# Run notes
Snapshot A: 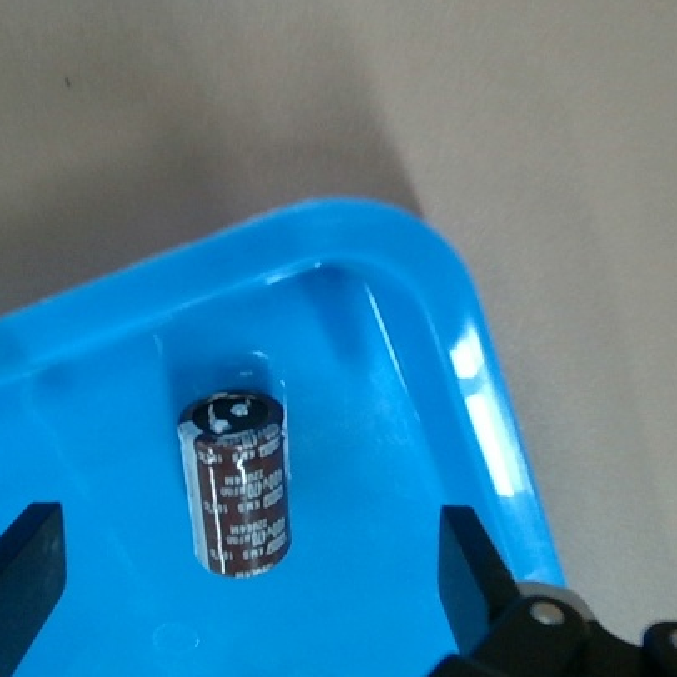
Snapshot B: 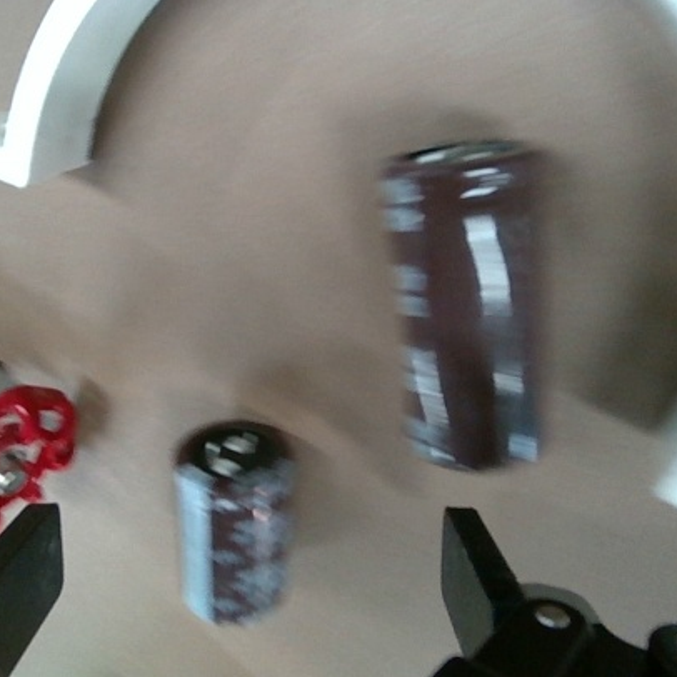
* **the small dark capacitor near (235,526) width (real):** 1.2 inches
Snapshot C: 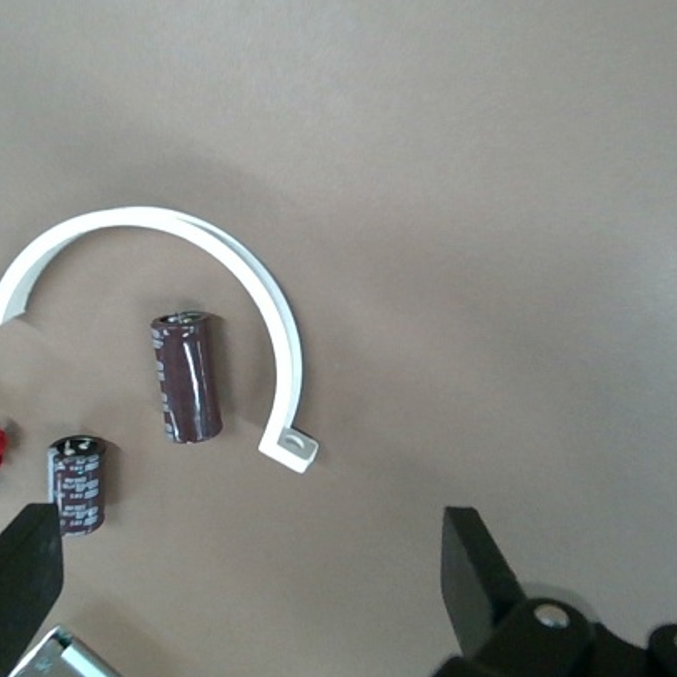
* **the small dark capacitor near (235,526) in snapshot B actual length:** 2.0 inches
